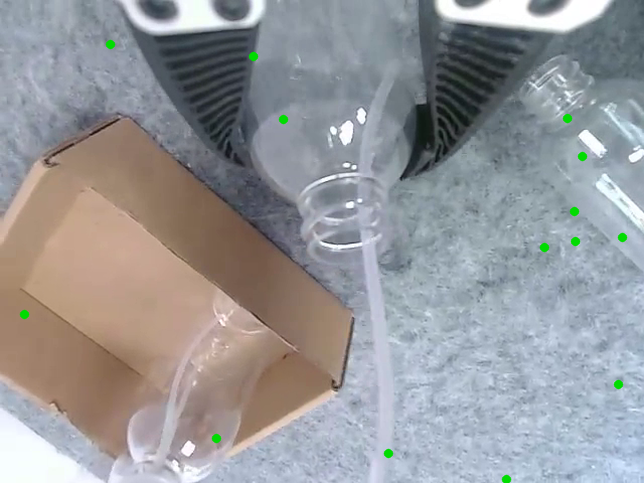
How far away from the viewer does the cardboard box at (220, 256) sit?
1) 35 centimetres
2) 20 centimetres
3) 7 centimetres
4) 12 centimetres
2

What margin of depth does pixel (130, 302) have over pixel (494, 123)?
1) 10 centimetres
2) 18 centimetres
1

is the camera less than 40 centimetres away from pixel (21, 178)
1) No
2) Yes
2

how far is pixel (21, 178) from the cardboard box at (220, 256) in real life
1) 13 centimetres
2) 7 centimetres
1

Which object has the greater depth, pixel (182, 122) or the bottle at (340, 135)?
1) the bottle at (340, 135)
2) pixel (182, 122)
2

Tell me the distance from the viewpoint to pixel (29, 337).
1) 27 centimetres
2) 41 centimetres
1

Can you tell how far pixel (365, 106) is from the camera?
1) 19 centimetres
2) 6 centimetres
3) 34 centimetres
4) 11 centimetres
4

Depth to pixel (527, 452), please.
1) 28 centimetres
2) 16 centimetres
1

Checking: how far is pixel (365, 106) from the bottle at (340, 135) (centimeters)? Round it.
1 centimetre

